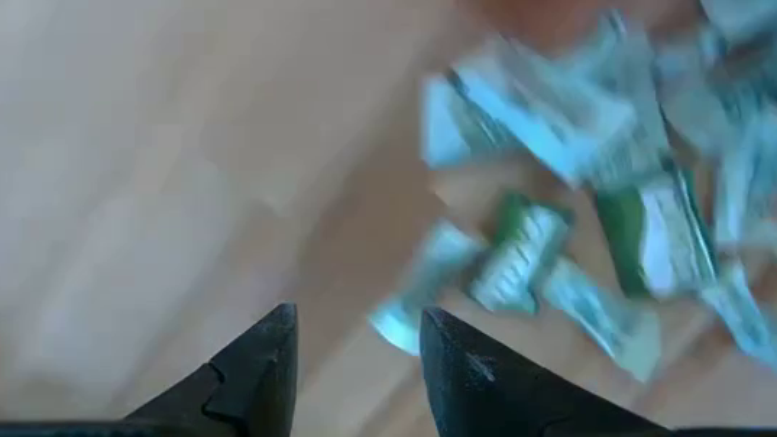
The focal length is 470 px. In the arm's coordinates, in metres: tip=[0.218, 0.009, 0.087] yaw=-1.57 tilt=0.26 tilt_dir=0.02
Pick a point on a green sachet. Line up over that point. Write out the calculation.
Green sachet: at (661, 251)
Where the gripper would land: (348, 274)
Gap right in the picture ≈ 0.131 m
Gap up in the picture ≈ 0.010 m
Picture right, in the arm's axes = (cos(yaw), sin(yaw)) = (cos(-1.57), sin(-1.57)) = (0.001, -1.000)
Picture up, in the arm's axes = (-sin(yaw), cos(yaw)) = (1.000, 0.001)
Move = gap right * picture right + gap up * picture up = 0.131 * (0.001, -1.000) + 0.010 * (1.000, 0.001) = (0.010, -0.131) m
Goal = tip + move = (0.218, 0.009) + (0.010, -0.131) = (0.228, -0.122) m
Distance to move = sqrt(0.010^2 + (-0.131)^2) = 0.131 m
Lined up before the move (within 0.02 m)? 0.131 >= 0.02, so no
